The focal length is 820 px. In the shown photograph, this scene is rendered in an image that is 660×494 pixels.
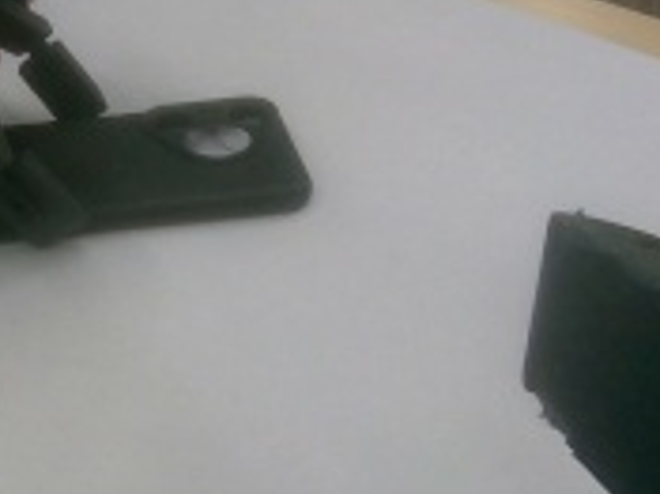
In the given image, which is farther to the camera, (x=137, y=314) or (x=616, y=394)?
(x=137, y=314)

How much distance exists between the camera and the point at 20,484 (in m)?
0.227

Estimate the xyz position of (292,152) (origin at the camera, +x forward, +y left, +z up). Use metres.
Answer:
(0.362, 0.017, 0.041)

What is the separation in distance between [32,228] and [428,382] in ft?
0.494

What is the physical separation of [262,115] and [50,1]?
0.684ft

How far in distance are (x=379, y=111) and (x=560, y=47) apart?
0.128m

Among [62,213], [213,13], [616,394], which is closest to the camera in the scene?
[616,394]

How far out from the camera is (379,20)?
1.635ft

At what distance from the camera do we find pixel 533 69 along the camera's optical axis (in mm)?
462

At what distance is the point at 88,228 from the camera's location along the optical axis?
0.319 m

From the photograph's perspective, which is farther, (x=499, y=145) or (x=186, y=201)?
(x=499, y=145)

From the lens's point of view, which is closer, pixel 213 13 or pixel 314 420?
pixel 314 420

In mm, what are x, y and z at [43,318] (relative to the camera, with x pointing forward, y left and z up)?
(280, 101, -26)

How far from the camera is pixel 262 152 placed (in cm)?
36.0

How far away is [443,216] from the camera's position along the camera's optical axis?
1.158 feet

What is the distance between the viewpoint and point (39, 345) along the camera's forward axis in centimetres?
27.0

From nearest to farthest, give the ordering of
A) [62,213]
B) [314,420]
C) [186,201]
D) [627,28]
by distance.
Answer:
[314,420] < [62,213] < [186,201] < [627,28]

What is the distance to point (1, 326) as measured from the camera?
0.903 ft

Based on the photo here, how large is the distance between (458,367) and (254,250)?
8.8 centimetres

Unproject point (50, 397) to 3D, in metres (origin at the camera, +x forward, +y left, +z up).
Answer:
(0.254, 0.089, -0.049)

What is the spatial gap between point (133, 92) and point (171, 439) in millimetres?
221

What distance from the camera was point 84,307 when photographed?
287 millimetres

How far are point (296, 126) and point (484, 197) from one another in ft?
0.309
